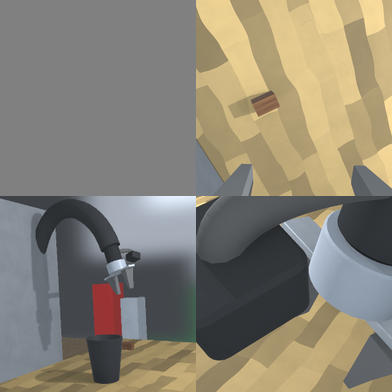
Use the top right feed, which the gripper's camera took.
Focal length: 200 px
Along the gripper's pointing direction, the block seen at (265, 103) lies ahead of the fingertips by 150 mm.
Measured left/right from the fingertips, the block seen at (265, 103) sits 39 mm left.
